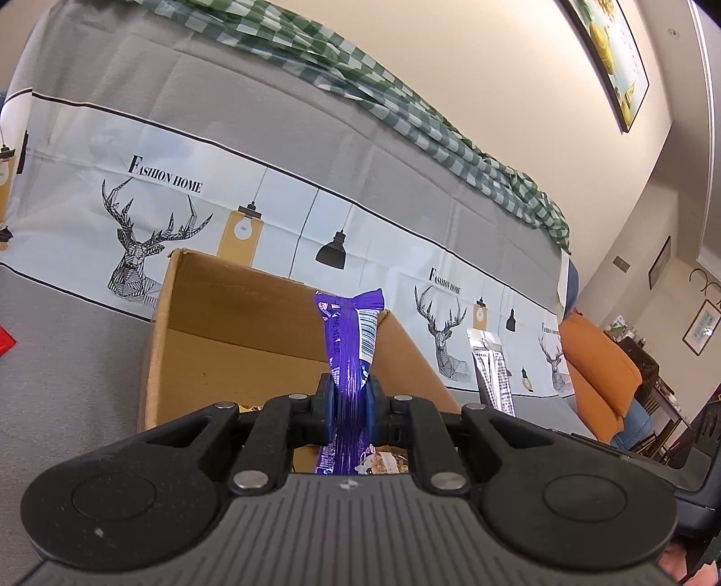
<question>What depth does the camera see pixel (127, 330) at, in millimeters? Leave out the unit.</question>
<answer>322</answer>
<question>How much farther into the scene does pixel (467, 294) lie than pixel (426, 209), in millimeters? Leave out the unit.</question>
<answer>106</answer>
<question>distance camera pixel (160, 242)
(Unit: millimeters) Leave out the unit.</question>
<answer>438</answer>
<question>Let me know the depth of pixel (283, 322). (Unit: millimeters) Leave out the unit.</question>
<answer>383</answer>
